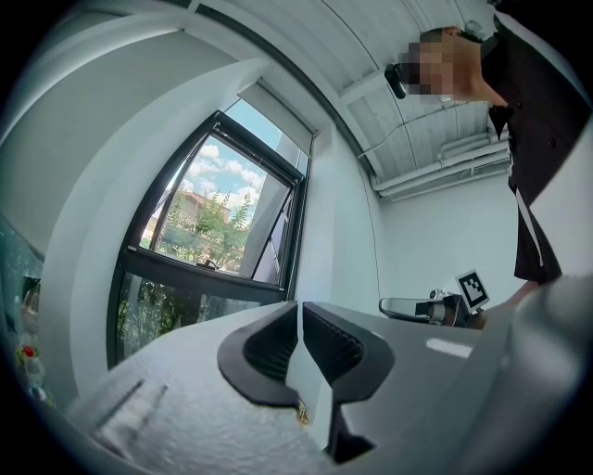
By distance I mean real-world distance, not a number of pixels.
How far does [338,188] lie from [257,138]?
0.589 meters

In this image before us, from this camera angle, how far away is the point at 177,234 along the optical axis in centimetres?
59.6

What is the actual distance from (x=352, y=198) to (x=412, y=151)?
1.445 metres

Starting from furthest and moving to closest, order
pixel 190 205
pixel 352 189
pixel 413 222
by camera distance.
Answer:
1. pixel 413 222
2. pixel 352 189
3. pixel 190 205

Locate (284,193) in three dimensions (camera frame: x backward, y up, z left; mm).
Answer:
(-1037, 324, 97)

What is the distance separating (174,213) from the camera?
583 millimetres

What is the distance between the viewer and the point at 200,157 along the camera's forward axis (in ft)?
2.089

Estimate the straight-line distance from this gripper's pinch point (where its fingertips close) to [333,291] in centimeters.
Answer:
54.7

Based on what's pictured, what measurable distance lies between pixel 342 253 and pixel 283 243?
0.339 m

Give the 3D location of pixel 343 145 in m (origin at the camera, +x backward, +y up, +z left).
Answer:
(-1.215, 0.904, -0.454)

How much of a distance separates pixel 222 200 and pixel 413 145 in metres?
2.207

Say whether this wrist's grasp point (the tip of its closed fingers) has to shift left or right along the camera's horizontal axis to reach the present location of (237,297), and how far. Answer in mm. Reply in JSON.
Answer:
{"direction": "left", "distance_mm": 267}

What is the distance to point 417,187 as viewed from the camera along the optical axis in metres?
1.604

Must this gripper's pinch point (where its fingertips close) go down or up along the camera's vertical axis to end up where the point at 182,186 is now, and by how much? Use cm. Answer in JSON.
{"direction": "up", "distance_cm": 31.9}

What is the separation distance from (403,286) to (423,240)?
66.0 cm

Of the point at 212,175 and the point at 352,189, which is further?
the point at 352,189

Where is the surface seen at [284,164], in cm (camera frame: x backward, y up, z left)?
(-87.2, 47.6, 8.5)

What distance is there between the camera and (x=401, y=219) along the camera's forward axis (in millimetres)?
1773

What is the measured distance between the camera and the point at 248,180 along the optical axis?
2.802ft

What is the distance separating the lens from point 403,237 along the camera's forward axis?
66.53 inches

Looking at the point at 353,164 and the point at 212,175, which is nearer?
the point at 212,175

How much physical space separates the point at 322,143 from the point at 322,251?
3.170ft

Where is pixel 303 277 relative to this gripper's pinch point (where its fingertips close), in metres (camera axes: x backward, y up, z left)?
(-0.621, -0.171, -0.023)

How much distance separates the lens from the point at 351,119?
1.110m

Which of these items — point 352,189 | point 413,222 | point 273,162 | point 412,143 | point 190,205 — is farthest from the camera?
point 413,222

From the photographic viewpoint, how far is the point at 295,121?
40.78 inches
